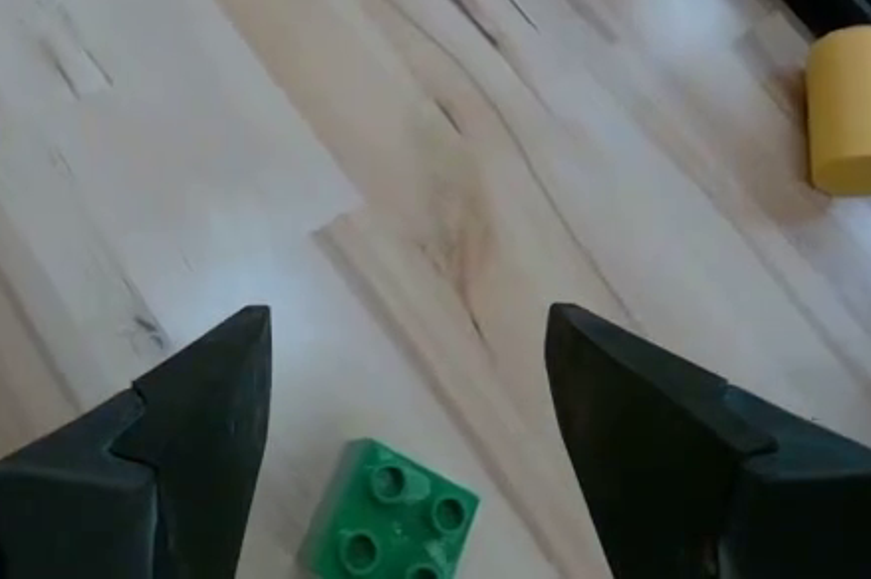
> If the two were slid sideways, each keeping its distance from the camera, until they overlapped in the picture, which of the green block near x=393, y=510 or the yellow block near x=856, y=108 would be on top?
the green block
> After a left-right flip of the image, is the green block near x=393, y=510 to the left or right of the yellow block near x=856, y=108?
right
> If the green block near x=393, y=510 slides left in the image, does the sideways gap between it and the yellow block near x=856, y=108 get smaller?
no
